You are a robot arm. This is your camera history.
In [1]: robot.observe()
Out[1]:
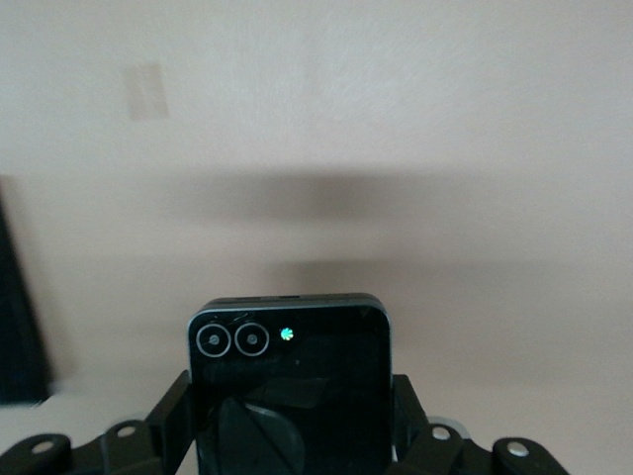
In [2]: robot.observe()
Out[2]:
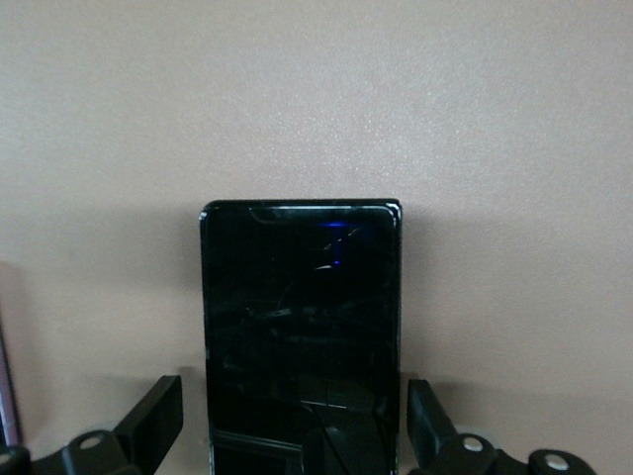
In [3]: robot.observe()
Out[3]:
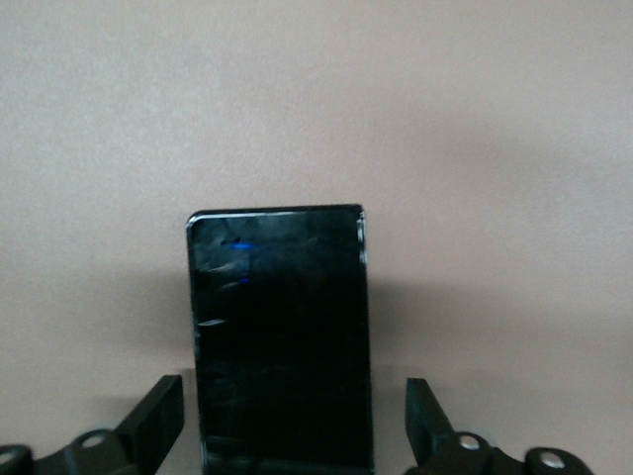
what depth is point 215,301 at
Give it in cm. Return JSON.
{"result_cm": 14.6}
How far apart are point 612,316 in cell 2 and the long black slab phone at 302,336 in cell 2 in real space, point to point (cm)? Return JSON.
{"result_cm": 11.4}
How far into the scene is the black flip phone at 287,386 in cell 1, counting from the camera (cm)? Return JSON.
{"result_cm": 13.4}
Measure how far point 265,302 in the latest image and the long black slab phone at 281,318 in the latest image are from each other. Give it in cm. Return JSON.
{"result_cm": 0.9}
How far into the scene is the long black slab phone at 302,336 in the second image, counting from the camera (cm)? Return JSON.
{"result_cm": 13.4}
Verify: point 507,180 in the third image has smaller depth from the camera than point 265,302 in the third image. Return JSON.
{"result": false}
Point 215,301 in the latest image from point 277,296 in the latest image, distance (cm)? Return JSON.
{"result_cm": 2.4}
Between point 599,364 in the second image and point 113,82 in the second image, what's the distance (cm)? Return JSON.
{"result_cm": 20.8}
